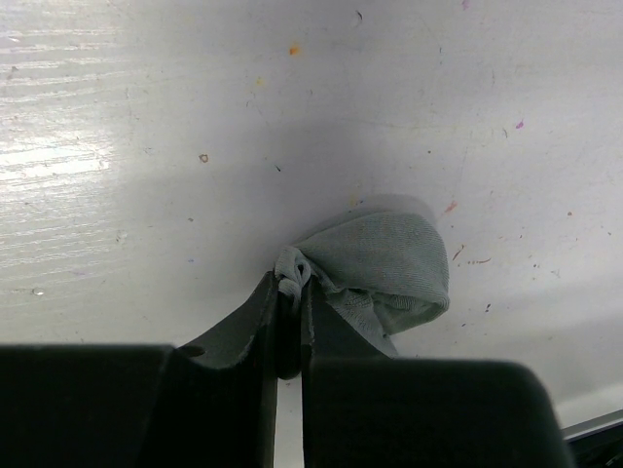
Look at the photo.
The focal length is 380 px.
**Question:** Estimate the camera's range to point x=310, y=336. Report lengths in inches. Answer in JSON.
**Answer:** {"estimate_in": 3.4}

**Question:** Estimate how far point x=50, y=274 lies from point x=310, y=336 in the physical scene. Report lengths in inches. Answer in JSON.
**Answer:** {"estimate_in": 3.9}

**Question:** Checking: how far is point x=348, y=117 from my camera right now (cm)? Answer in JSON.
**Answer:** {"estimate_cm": 13.0}

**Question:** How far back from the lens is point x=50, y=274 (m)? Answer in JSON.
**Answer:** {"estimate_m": 0.129}

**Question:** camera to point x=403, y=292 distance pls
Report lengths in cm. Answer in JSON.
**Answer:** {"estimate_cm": 15.7}

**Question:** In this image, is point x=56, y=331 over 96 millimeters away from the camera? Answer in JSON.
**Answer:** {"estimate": true}

